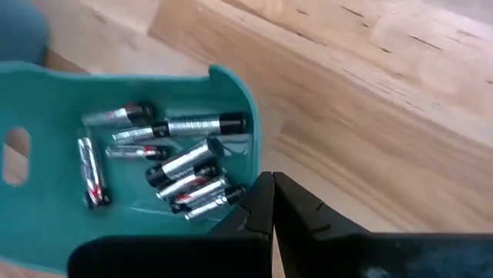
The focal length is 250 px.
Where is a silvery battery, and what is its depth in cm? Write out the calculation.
Pixel: (96, 197)
Opposite edges: (82, 138), (99, 205)
Apparent span = √((99 − 82)² + (205 − 138)²) = 69 px
True span ≈ 4.8 cm
Distance = focal length × true span / apparent span = 250 × 4.8 / 69 = 17.4 cm
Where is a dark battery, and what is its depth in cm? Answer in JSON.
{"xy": [134, 114], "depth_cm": 16.3}
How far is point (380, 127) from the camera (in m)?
0.148
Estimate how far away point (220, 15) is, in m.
0.168
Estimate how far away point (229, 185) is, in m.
0.157
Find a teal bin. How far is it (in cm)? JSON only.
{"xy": [48, 222], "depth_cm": 16.6}
